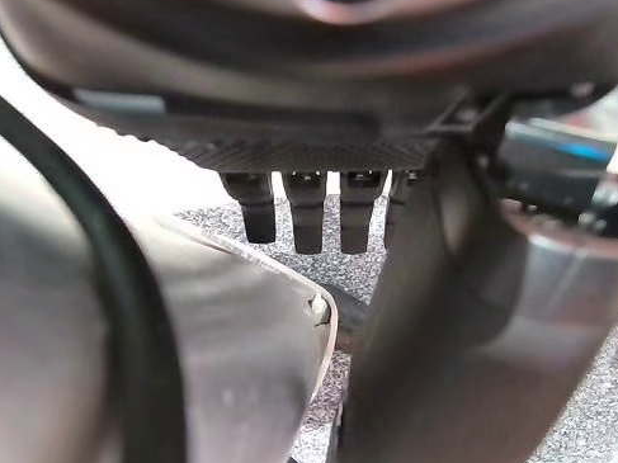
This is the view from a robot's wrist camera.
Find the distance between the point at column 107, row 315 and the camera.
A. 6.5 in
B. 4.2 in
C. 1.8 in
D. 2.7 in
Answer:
B
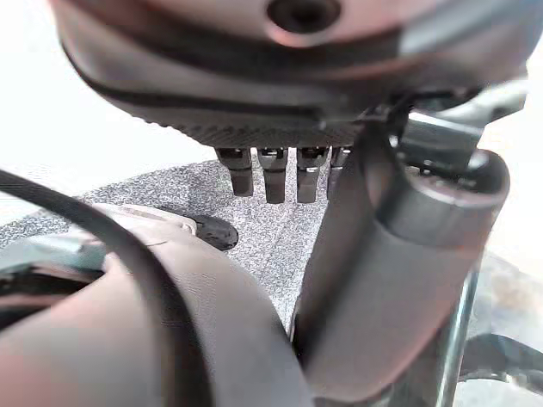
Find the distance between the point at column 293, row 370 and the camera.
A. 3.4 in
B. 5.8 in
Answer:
A
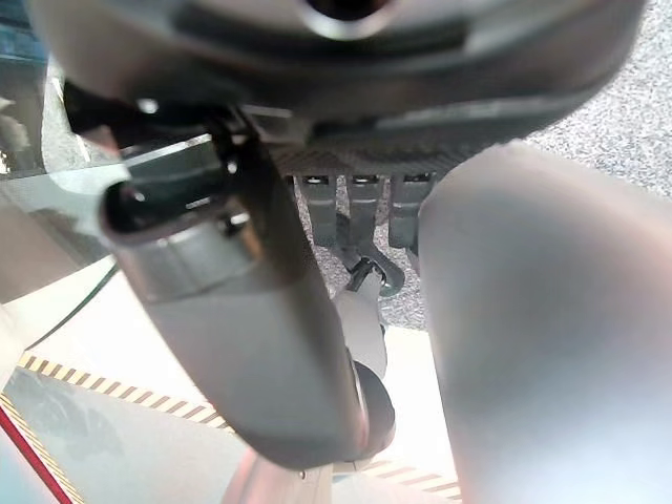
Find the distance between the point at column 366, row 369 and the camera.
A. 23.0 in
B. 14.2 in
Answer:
B
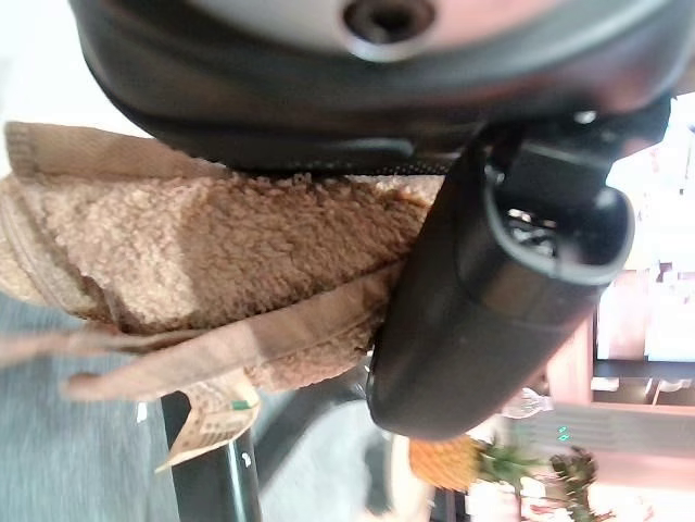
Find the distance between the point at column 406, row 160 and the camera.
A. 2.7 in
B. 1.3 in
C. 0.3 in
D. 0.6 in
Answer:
A
